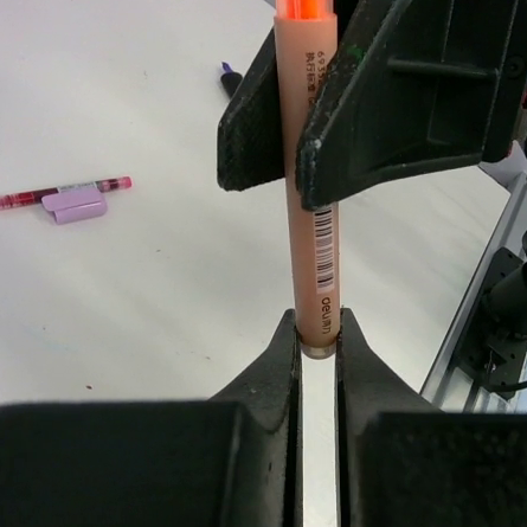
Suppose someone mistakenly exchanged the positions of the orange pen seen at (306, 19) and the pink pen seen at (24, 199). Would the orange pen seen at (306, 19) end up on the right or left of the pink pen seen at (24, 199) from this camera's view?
left
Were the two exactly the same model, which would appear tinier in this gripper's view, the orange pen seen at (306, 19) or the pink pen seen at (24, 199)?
the pink pen
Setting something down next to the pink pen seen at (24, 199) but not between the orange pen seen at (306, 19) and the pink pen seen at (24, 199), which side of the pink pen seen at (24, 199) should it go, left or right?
left
